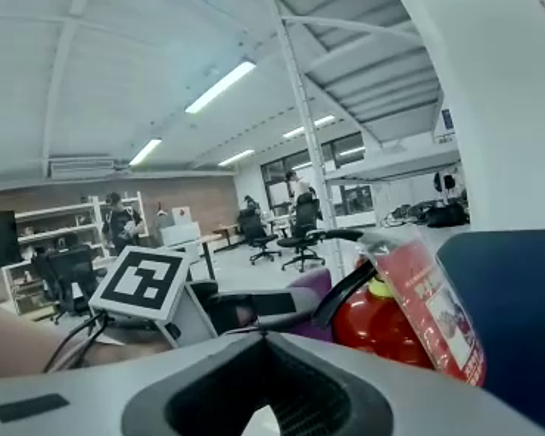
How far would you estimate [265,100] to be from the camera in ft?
12.14

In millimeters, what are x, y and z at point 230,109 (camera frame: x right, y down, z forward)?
(-747, -1952, 3758)

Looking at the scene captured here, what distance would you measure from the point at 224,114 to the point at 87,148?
269.7 cm

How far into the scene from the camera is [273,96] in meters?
3.60

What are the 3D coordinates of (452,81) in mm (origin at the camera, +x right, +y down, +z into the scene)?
(384, -293, 360)

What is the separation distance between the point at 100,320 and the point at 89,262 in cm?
273.7

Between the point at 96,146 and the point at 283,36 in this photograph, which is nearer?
the point at 283,36

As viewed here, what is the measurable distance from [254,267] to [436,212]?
3.11 meters

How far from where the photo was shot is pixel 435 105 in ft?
4.10

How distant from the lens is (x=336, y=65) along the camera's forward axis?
2.498 feet

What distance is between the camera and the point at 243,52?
92.62 inches

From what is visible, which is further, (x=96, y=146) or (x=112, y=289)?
(x=96, y=146)

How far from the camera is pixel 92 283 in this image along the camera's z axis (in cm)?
197.2

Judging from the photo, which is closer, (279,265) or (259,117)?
(279,265)

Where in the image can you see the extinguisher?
(379, 324)

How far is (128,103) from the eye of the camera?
2692mm

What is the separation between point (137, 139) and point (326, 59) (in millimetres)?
4230

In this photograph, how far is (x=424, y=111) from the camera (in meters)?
1.36
